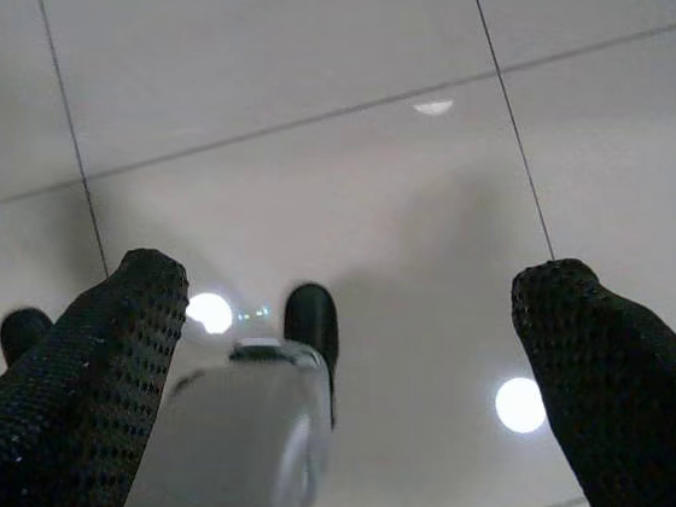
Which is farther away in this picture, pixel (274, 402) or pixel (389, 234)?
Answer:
pixel (389, 234)
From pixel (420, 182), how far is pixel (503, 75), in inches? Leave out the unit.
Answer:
7
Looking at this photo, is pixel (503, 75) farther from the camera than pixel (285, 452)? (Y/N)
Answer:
Y
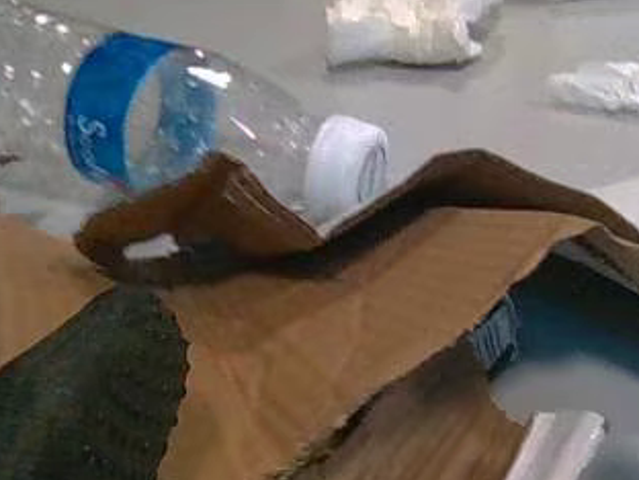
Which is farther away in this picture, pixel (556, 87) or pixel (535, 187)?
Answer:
pixel (556, 87)
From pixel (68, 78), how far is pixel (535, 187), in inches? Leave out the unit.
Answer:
7
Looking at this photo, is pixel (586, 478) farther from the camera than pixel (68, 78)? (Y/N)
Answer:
N
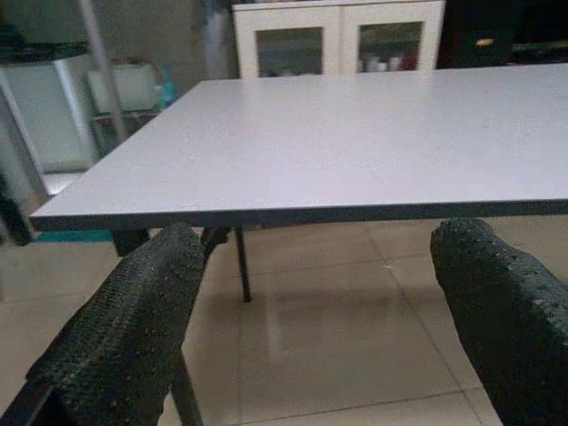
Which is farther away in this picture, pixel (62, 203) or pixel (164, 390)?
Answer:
pixel (62, 203)
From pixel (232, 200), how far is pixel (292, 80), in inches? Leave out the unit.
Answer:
22
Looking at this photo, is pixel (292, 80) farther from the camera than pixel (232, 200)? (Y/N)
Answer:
Y
